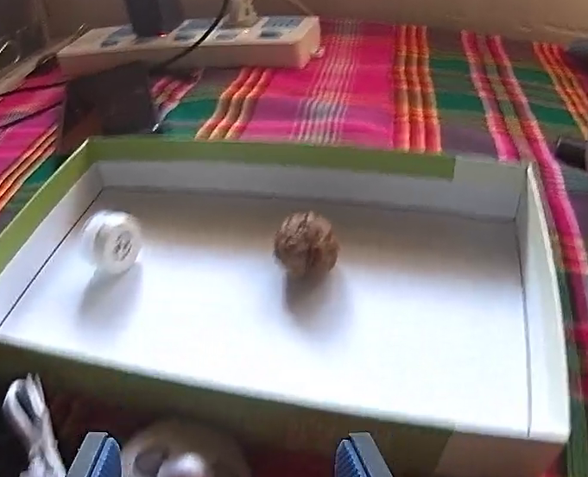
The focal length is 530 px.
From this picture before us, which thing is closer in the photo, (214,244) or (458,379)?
(458,379)

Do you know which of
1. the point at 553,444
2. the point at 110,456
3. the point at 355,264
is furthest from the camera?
the point at 355,264

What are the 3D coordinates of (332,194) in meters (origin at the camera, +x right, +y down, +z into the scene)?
(0.020, -0.023, 0.277)

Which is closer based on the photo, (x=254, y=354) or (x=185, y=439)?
(x=185, y=439)

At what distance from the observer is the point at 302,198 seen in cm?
28.3

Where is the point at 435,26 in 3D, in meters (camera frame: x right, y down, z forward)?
(0.161, -0.238, 0.547)

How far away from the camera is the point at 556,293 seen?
0.580 feet

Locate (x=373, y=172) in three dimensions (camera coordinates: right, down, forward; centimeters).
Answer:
(4.0, -3.3, 26.4)

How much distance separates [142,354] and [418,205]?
0.154 metres

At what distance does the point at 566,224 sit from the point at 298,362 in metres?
0.170

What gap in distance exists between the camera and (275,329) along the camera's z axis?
21.7 cm

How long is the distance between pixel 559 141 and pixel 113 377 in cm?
30.4

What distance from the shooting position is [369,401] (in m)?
0.188

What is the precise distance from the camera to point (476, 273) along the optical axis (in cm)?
23.5

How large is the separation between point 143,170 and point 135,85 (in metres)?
0.154

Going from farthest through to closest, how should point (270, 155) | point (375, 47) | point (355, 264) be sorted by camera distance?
point (375, 47) → point (270, 155) → point (355, 264)

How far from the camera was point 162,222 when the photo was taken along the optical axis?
10.94 inches

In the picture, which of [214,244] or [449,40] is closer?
[214,244]

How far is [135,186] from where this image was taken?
0.303 meters

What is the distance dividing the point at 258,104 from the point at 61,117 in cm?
15.6

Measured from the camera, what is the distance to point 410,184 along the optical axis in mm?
262

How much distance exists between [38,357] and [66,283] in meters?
0.080

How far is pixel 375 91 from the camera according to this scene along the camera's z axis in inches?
15.58
